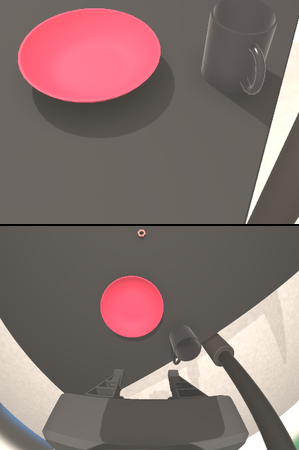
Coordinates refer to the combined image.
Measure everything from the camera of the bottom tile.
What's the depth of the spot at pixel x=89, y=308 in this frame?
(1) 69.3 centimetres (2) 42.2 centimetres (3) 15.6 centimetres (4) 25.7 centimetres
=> 2
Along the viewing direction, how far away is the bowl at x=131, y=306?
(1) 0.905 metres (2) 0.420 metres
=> 2
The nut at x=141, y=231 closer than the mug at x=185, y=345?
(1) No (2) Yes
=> 2
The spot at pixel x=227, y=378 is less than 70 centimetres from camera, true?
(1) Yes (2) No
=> 2
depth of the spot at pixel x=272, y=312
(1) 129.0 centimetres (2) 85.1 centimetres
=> 1
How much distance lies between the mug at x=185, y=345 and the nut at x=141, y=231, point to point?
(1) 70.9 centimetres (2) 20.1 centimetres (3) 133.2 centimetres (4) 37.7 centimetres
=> 4
